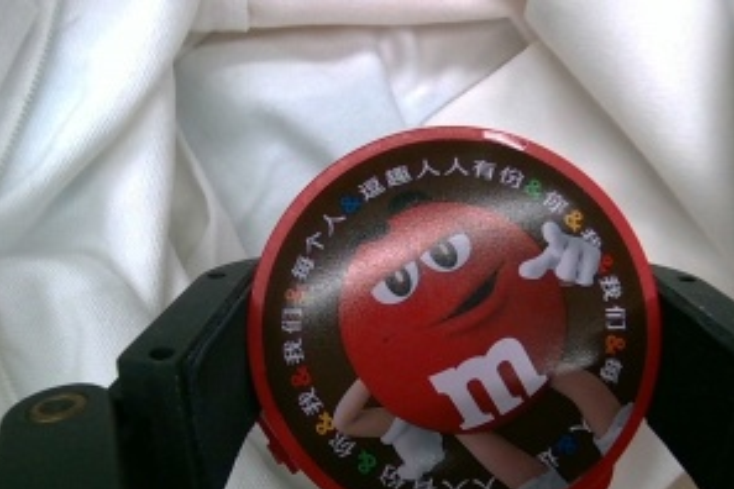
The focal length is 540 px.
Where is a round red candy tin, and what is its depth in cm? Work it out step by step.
Pixel: (455, 297)
Edge pixels: (250, 333), (656, 333)
Size in the image = 656 - 250 = 406 px
Physical size ≈ 5.7 cm
Distance = focal length × physical size / size in the image = 540 × 5.7 / 406 = 7.6 cm
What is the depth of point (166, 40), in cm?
14.4
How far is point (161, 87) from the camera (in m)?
0.147
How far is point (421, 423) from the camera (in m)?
0.072
